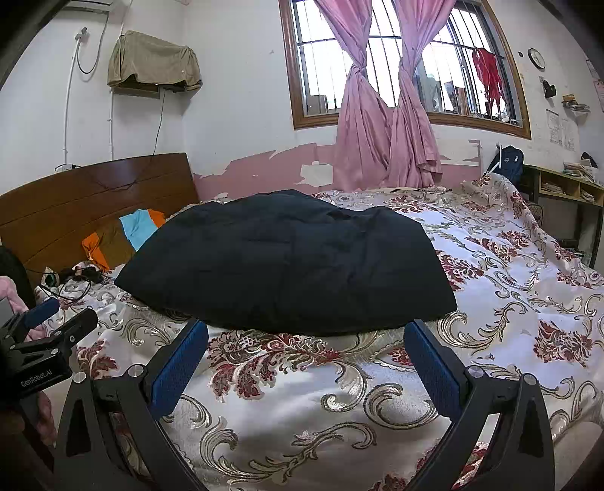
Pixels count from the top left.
is the spot at pixel <153, 102> more distant from the lens than the spot at pixel <372, 303>
Answer yes or no.
yes
Distance from the spot at pixel <310, 113> to the spot at pixel <113, 217>?
roughly 133.6 cm
Tell me the distance from the camera to the spot at pixel <437, 402>.
roughly 6.2 cm
How far away does the spot at pixel <294, 226> sit from the point where this was shot?
roughly 33.9 cm
How distant is the spot at pixel <372, 303> from the spot at pixel <437, 402>?
roughly 18.9 cm
depth of the spot at pixel <310, 113>
roughly 132.8 cm
distance camera the spot at pixel <429, 309>
roughly 24.0 cm
